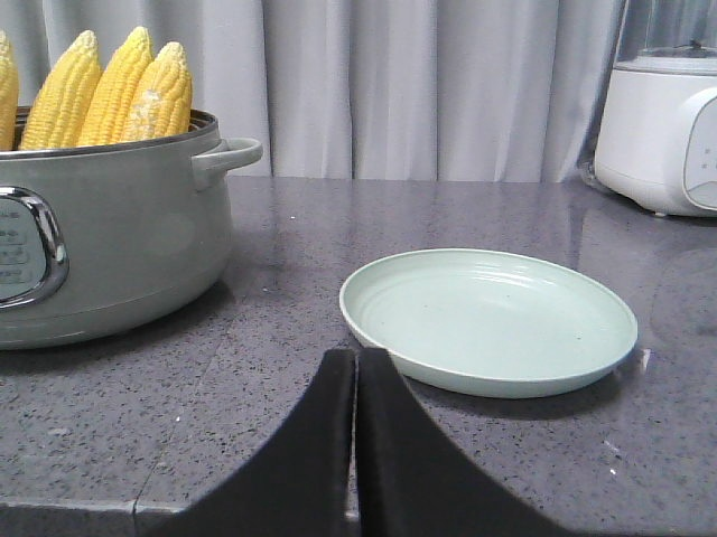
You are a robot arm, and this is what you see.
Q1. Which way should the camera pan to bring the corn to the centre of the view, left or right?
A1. left

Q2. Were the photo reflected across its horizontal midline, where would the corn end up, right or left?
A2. left

